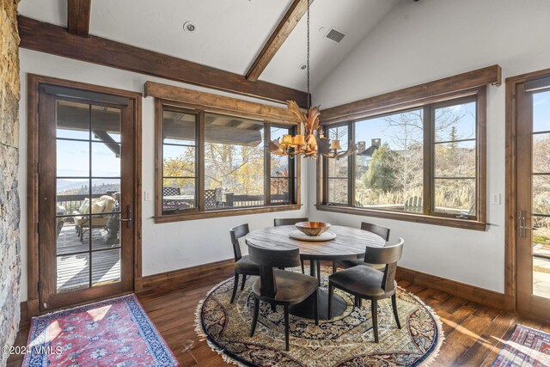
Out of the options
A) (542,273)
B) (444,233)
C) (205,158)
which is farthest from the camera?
(205,158)

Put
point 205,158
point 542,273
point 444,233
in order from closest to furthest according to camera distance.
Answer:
point 542,273
point 444,233
point 205,158

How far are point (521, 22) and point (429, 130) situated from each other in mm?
1341

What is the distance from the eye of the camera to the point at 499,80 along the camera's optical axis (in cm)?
290

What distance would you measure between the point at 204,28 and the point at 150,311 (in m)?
3.38

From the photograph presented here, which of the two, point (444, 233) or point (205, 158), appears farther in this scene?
point (205, 158)

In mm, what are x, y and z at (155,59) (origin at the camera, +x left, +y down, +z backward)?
(1522, -1583, -3477)

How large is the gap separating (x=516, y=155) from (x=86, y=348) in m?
4.48

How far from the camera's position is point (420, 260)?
362 centimetres

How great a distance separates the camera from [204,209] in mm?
4008

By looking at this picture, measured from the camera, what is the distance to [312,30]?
3854 millimetres

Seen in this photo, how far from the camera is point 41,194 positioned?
2.88m

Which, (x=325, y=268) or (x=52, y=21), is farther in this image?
(x=325, y=268)

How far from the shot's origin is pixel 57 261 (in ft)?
9.82

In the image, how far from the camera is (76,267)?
3098 mm

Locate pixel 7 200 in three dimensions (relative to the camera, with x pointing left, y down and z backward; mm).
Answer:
(2164, 139, -2197)

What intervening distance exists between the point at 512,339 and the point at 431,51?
325 centimetres

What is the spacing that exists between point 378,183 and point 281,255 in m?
2.66

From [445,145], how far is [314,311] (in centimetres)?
264

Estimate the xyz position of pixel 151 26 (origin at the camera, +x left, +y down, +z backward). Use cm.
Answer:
(145, -185, -319)

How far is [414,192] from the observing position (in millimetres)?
3799

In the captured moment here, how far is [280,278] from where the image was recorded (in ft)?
8.38

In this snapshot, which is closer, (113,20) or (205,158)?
(113,20)
